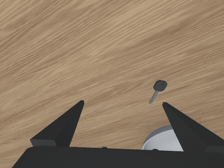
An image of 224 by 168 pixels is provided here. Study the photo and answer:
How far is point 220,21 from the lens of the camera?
4.87 inches

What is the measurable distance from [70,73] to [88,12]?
0.277 ft

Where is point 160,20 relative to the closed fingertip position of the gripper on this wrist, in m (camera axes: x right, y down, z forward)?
(0.042, -0.100, -0.024)

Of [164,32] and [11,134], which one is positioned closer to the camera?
[164,32]

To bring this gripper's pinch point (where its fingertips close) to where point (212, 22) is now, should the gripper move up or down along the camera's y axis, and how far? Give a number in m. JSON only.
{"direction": "up", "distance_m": 0.100}

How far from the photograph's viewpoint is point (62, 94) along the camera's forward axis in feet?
0.590

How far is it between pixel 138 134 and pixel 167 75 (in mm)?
163

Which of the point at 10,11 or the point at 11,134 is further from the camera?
the point at 11,134

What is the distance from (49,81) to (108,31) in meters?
0.119

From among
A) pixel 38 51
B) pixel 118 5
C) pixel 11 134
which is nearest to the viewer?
pixel 118 5

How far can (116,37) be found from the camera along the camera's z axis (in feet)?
0.430

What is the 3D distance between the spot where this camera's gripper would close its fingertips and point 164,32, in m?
0.104

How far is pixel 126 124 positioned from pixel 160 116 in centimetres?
7.4

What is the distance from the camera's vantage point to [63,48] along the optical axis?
0.137 meters

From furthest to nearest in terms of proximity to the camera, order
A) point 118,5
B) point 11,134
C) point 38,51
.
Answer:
1. point 11,134
2. point 38,51
3. point 118,5

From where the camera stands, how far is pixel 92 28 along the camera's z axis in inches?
4.91

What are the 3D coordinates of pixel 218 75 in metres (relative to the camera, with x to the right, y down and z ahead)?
(0.169, -0.014, 0.165)

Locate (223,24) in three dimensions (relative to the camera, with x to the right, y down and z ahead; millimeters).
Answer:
(135, -71, 126)

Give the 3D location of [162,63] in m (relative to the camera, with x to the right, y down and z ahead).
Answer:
(0.074, -0.030, 0.152)

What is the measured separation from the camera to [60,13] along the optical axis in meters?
0.116

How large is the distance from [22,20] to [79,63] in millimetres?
76

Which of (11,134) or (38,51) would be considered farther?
(11,134)

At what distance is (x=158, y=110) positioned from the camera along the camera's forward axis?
20.8cm

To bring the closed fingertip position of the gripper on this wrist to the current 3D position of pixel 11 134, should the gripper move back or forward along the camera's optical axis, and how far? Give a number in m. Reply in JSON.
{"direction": "forward", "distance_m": 0.094}

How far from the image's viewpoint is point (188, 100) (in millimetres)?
194

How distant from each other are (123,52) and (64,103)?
14.0cm

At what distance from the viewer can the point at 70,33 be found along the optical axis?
12.7 cm
